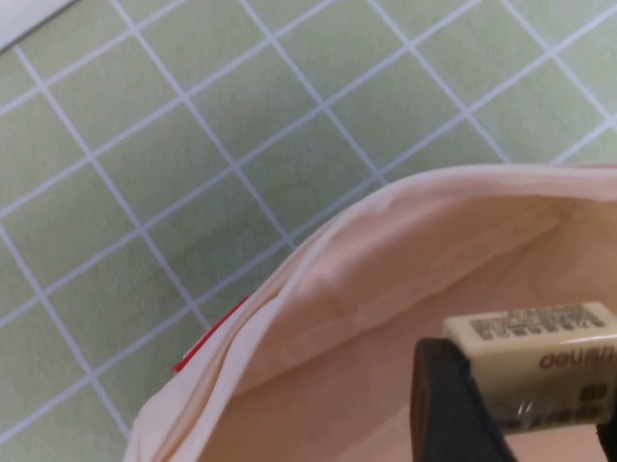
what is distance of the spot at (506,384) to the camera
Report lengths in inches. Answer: 4.2 inches
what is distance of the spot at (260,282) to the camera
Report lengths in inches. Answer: 9.8 inches
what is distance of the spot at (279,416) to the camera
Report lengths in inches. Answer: 9.2 inches
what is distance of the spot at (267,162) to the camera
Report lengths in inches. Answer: 10.3 inches
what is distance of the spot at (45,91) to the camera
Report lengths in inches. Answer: 10.6 inches
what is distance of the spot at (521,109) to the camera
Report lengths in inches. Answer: 10.5 inches
